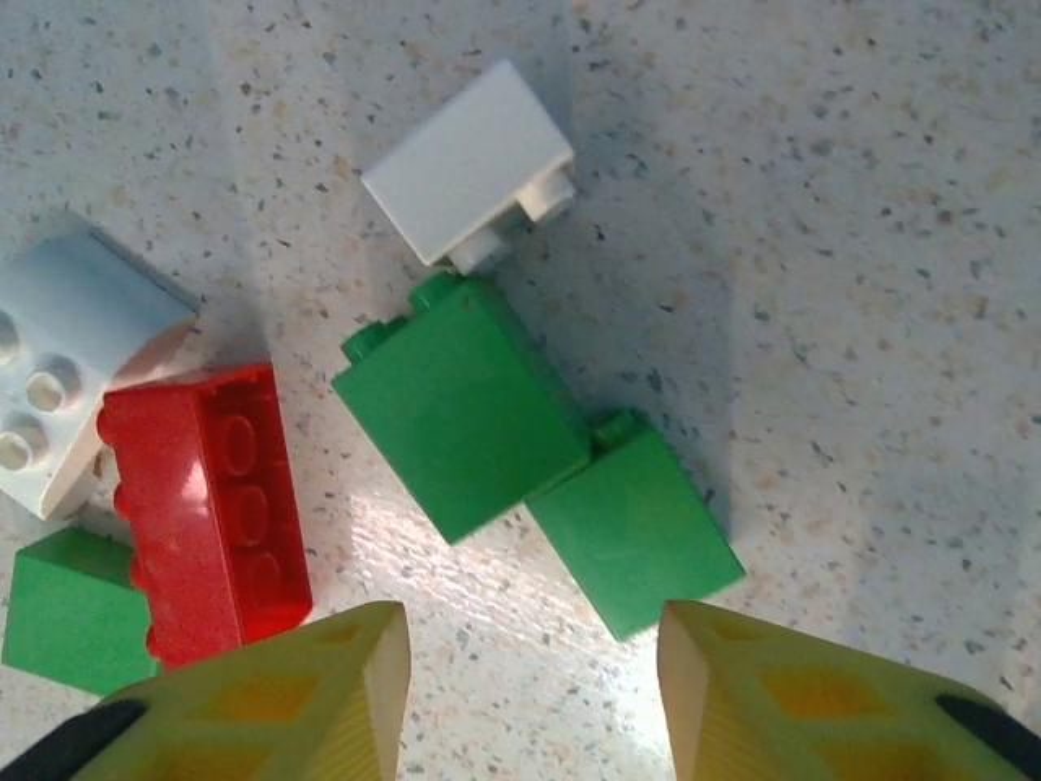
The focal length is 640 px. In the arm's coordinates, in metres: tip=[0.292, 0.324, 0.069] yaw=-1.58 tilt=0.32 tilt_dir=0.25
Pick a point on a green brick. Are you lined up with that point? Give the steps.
Green brick: pixel (77, 617)
Going straight down, the gripper lands at: (547, 532)
Error right in the image ≈ -0.111 m
Error up in the image ≈ -0.025 m
Image right, in the arm's axes = (cos(yaw), sin(yaw)) = (cos(-1.58), sin(-1.58)) = (-0.009, -1.000)
Image up, in the arm's axes = (-sin(yaw), cos(yaw)) = (1.000, -0.009)
Move = error right · image right + error up · image up = -0.111 · (-0.009, -1.000) + (-0.025) · (1.000, -0.009) = (-0.024, 0.111) m
Target = tip + move = (0.292, 0.324) + (-0.024, 0.111) = (0.268, 0.435) m
Distance to move = √((-0.024)² + 0.111²) = 0.114 m
Lined up (within 0.02 m)? 0.114 ≥ 0.02, so no
